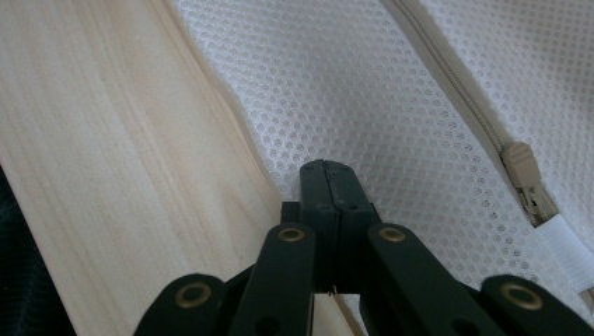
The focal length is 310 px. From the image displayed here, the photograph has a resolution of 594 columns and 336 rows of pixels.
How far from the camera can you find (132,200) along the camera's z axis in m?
0.109

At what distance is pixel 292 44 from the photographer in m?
0.120

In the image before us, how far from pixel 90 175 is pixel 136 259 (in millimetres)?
35

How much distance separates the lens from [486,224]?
0.099 meters

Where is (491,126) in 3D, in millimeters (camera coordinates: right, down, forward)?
(75, -16, 116)

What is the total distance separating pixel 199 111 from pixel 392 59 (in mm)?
79

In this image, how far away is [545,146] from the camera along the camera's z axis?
0.115 meters

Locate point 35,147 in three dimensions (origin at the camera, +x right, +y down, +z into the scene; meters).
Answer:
(-0.095, -0.007, 0.110)

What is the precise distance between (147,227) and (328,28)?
4.03 inches

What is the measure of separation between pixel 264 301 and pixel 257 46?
100mm

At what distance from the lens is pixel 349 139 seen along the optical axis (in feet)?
0.338

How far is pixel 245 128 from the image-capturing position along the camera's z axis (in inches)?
4.48

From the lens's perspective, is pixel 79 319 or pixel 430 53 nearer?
pixel 79 319

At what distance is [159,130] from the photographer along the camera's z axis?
11.3cm

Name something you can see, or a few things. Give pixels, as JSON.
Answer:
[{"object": "mesh", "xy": [336, 90]}]

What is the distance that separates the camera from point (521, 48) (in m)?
0.122
